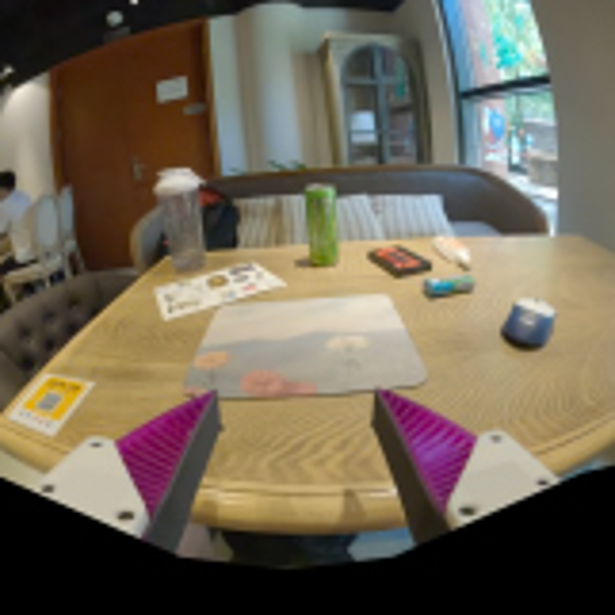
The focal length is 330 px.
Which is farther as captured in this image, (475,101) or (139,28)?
(139,28)

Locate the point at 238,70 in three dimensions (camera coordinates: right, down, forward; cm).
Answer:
(-61.4, -216.7, 247.2)

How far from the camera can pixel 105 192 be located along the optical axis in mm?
2809

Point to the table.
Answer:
(586,330)

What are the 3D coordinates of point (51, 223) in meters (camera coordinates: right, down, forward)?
(-2.016, -0.600, 1.999)

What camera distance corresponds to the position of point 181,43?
2303 millimetres

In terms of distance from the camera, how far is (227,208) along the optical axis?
5.139 ft

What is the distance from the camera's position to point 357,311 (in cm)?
47.0

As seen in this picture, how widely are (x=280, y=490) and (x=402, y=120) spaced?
3.059m

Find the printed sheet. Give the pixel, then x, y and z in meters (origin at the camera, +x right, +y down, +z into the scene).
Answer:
[219,288], at (-0.155, -0.032, 0.578)

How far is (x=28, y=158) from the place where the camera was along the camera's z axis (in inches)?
90.80

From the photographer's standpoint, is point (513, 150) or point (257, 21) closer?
point (513, 150)

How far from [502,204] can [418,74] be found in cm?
180.5

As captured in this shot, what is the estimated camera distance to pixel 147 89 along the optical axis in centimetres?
245.5

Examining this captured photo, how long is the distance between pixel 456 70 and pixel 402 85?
61.3cm

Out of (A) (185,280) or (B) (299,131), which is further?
(B) (299,131)

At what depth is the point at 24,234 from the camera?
5.991ft

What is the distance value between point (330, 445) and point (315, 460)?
0.066ft

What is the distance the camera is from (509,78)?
1.450 meters
